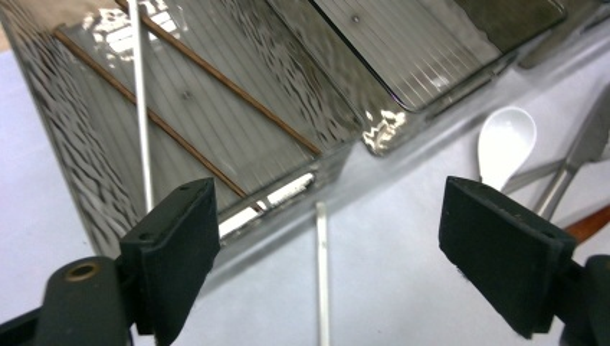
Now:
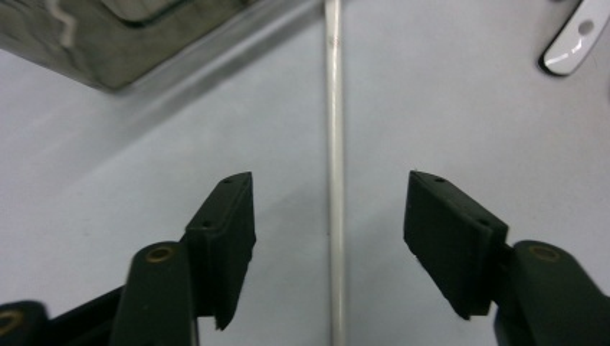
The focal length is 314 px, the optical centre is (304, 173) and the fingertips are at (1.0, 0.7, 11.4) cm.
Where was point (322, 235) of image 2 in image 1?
out of view
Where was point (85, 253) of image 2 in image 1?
out of view
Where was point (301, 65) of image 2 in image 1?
[300, 257]
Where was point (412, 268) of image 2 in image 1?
out of view
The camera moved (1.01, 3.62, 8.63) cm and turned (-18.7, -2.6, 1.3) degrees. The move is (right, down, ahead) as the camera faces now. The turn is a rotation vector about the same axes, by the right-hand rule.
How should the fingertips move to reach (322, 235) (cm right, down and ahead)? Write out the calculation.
In image 1: out of view, so can't triangulate
Depth ≈ 14.8 cm
Right of the camera = (x - centre x) × depth / focal length = (322 - 304) × 14.8 / 314 = 0.8 cm
Down from the camera = (y - centre y) × depth / focal length = (235 - 173) × 14.8 / 314 = 2.9 cm
Offset = (right, down, depth) - fingertips = (0.8, 2.9, 14.8) - (1.0, 0.7, 11.4) = (-0.2, 2.2, 3.4) cm
Between the fingers? no
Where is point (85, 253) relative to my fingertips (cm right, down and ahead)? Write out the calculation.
In image 1: out of view, so can't triangulate
Depth ≈ 14.6 cm
Right of the camera = (x - centre x) × depth / focal length = (85 - 304) × 14.6 / 314 = -10.2 cm
Down from the camera = (y - centre y) × depth / focal length = (253 - 173) × 14.6 / 314 = 3.7 cm
Offset = (right, down, depth) - fingertips = (-10.2, 3.7, 14.6) - (1.0, 0.7, 11.4) = (-11.2, 3.0, 3.2) cm
Between the fingers? no
